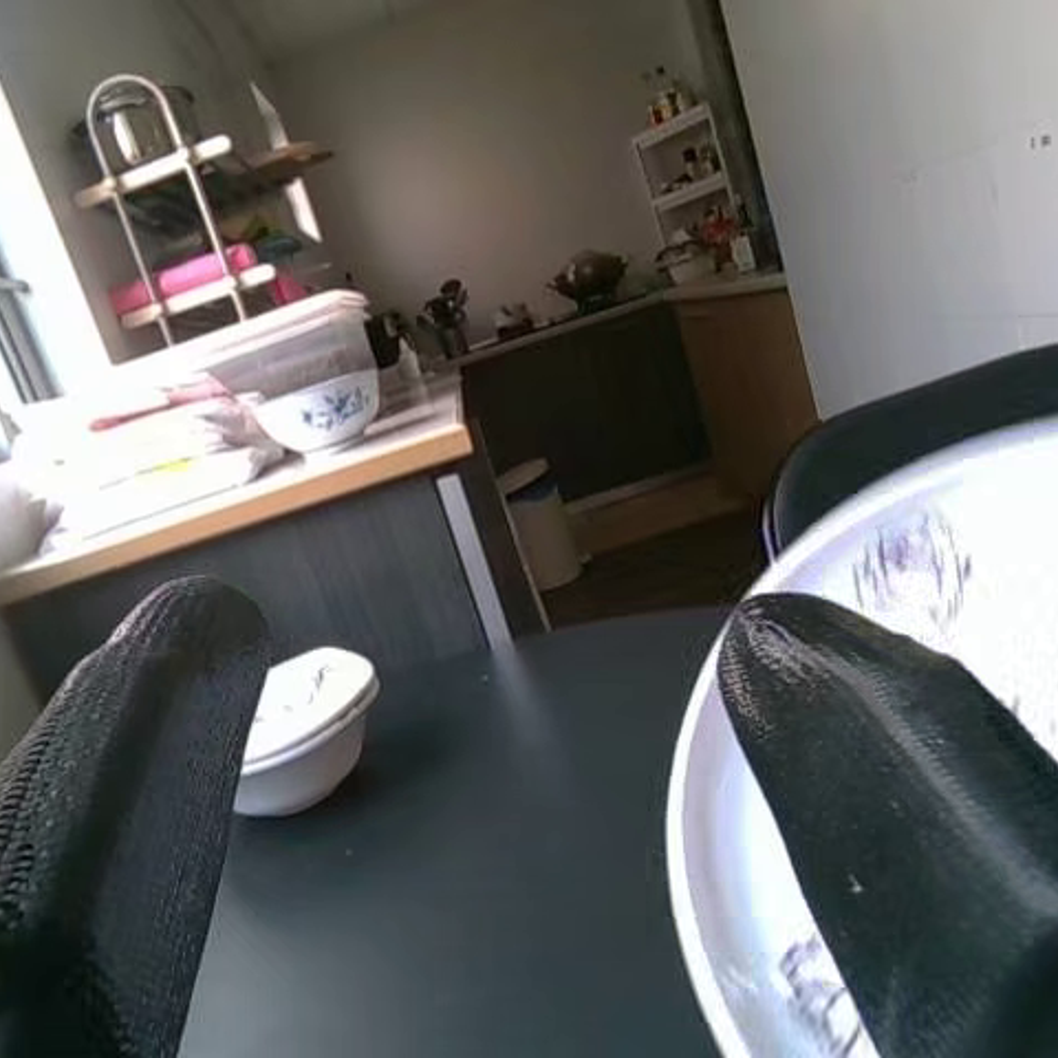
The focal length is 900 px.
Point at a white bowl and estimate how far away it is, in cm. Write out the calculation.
Pixel: (329, 413)
Opposite edges: (264, 431), (377, 400)
Size in the image = √((377 - 264)² + (431 - 400)²) = 117 px
Real size ≈ 10.5 cm
Depth = focal length · real size / size in the image = 900 · 10.5 / 117 = 80.8 cm
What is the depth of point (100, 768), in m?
0.066
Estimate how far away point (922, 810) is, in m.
0.067
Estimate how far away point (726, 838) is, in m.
0.200
